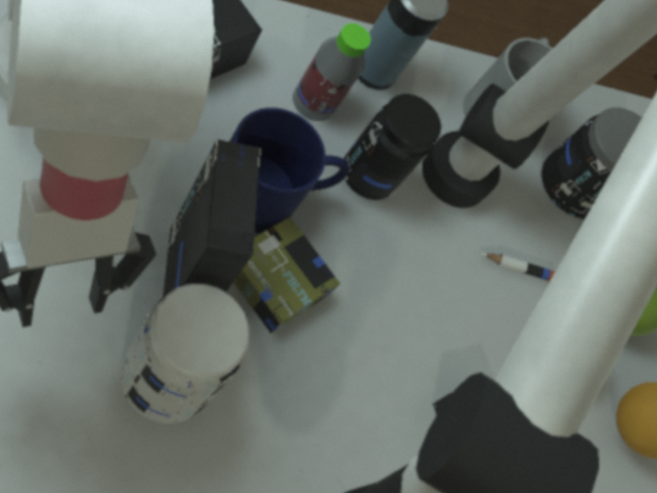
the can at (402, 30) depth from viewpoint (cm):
98.2
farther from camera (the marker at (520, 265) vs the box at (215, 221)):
marker
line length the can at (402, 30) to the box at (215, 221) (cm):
34.6
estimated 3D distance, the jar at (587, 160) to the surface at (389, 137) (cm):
23.4
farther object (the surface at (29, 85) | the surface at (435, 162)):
surface at (435, 162)
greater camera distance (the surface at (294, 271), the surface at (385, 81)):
surface at (385, 81)
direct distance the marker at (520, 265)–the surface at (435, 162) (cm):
13.8
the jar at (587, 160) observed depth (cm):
102.7
